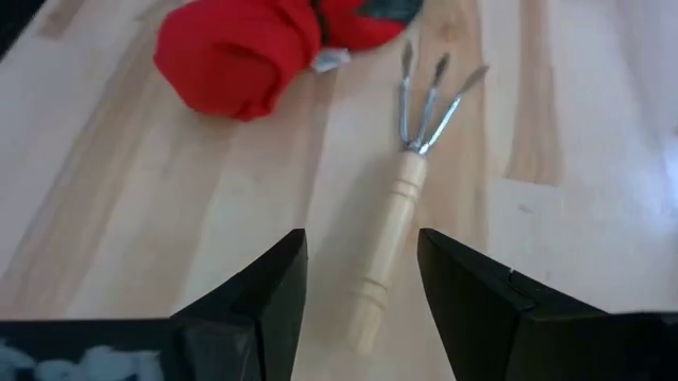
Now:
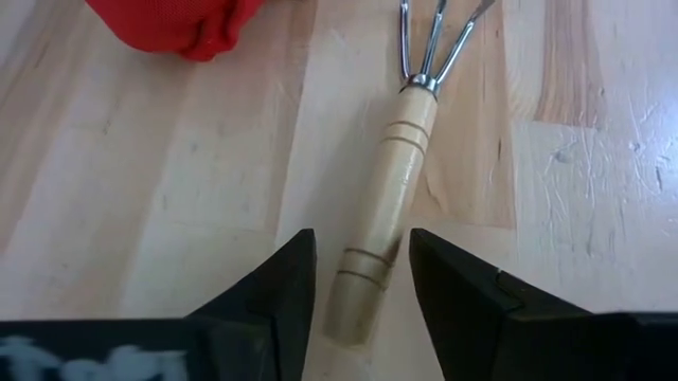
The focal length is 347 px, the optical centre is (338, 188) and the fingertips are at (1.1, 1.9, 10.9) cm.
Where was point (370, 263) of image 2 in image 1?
[372, 287]
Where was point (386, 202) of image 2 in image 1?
[385, 240]
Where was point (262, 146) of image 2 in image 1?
[289, 192]
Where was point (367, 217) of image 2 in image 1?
[370, 251]
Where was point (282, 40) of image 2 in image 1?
[307, 106]
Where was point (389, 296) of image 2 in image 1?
[386, 313]
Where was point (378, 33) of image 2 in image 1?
[384, 103]
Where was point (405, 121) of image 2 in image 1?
[402, 179]
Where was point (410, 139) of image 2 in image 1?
[405, 193]
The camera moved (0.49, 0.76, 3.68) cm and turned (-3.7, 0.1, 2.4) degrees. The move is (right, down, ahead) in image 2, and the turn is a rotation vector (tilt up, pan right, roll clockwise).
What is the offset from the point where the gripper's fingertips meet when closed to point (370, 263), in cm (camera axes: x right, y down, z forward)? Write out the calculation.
In image 1: (372, 287)
Lens distortion: small
Corrected for the turn = (372, 287) rotated by (3.7, -0.1, -2.4) degrees = (374, 262)
Disparity in x = 374 − 370 = 4 px, too small to triangulate
Estimated depth ≈ 10.7 cm
Right of the camera = (x − centre x) × depth / focal length = (370 − 338) × 10.7 / 347 = 1.0 cm
Down from the camera = (y − centre y) × depth / focal length = (263 − 188) × 10.7 / 347 = 2.3 cm
Offset = (right, down, depth) − fingertips = (1.0, 2.3, 10.7) − (1.1, 1.9, 10.9) = (-0.1, 0.4, -0.2) cm
Would the fingertips close on that exact spot? yes
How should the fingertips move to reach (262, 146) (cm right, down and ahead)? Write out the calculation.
In image 1: (289, 192)
Lens distortion: small
Corrected for the turn = (289, 192) rotated by (3.7, -0.1, -2.4) degrees = (288, 172)
Disparity in x = 288 − 262 = 26 px
Pixels from centre = 288 − 338 = -50 px
Depth = (focal length × move right − pixels from centre × move ahead) / disparity = (347 × 0.49 − (-50) × 3.68) / 26 = (170.03 − (-184)) / 26 = 354.03 / 26 = 13.6 cm
Right of the camera = (x − centre x) × depth / focal length = (262 − 338) × 13.6 / 347 = -3.0 cm
Down from the camera = (y − centre y) × depth / focal length = (146 − 188) × 13.6 / 347 = -1.6 cm
Offset = (right, down, depth) − fingertips = (-3.0, -1.6, 13.6) − (1.1, 1.9, 10.9) = (-4.1, -3.5, 2.7) cm
Would the fingertips close on that exact spot? no
